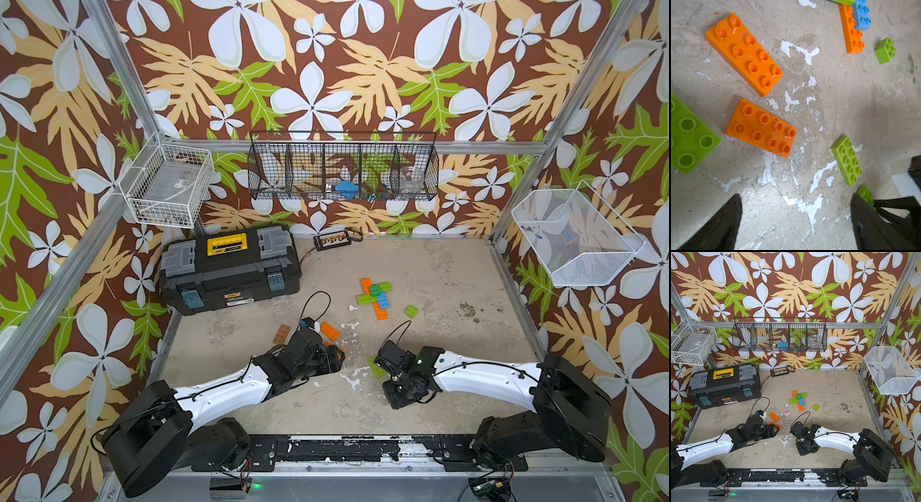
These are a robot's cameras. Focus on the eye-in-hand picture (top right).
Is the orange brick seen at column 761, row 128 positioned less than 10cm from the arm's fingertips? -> Yep
